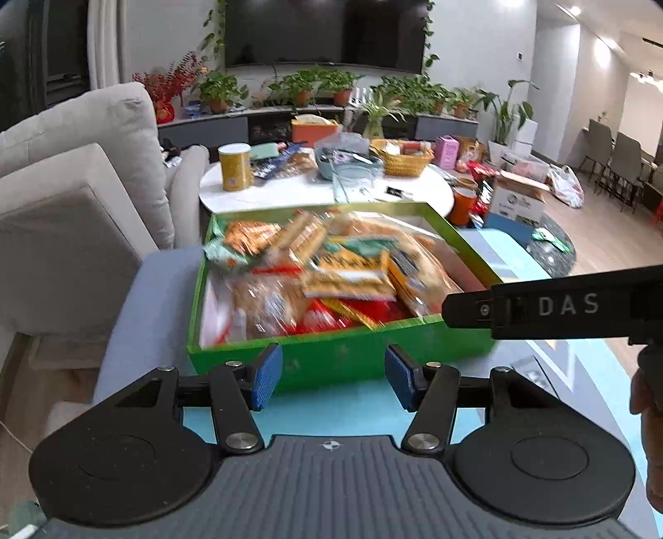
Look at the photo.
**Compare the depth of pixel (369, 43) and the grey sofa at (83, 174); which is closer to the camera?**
Closer: the grey sofa at (83, 174)

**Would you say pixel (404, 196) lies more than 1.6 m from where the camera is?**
no

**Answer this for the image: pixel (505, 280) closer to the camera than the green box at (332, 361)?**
no

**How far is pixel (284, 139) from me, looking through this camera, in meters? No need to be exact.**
It's about 2.07 m away.

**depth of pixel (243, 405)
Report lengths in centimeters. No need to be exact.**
Estimated at 8 cm.

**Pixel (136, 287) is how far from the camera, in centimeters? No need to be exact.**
It's roughly 33 cm from the lens.

